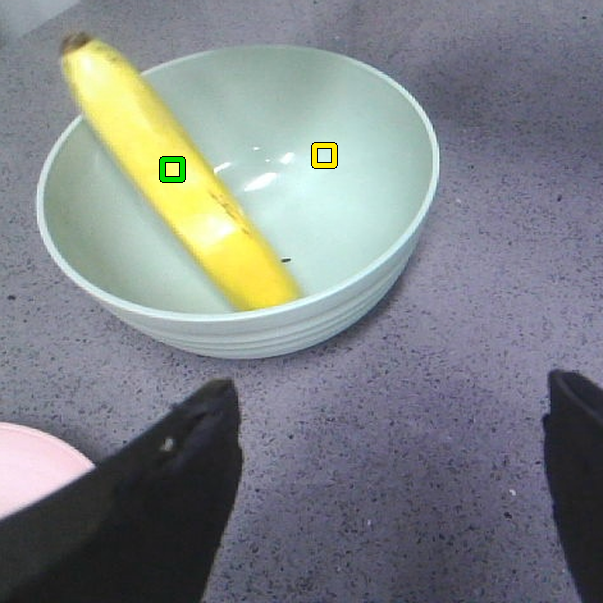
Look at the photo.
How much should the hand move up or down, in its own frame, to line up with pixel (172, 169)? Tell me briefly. You need 10 millimeters up.
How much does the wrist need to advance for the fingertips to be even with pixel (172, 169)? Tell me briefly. Around 206 millimeters forward.
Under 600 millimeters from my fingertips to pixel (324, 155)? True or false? true
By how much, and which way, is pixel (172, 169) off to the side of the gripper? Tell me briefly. About 101 millimeters left.
